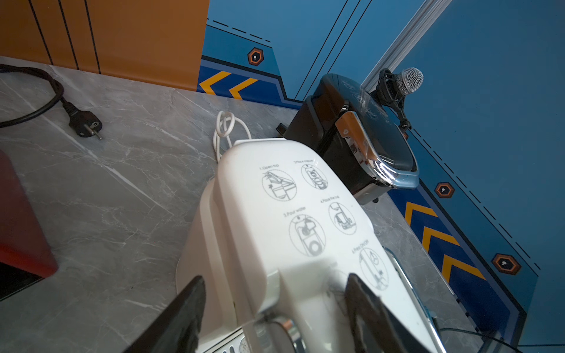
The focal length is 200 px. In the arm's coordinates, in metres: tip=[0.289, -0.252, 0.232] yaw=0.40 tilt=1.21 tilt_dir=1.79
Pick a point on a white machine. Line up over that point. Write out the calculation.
White machine: at (281, 234)
Spot straight below the gripper: (276, 285)
Gap right in the image ~ 0.000 m
Gap up in the image ~ 0.022 m
Image right, in the arm's axes = (cos(yaw), sin(yaw)) = (cos(0.40), sin(0.40)) = (0.921, 0.389)
Image up, in the arm's axes = (-sin(yaw), cos(yaw)) = (-0.389, 0.921)
Move = gap right * image right + gap up * image up = 0.000 * (0.921, 0.389) + 0.022 * (-0.389, 0.921) = (-0.009, 0.020) m
Goal = tip + move = (0.289, -0.252) + (-0.009, 0.020) = (0.280, -0.232) m
Length of the move = sqrt((-0.009)**2 + 0.020**2) = 0.022 m
Lined up before the move (within 0.02 m)? 0.022 >= 0.02, so no
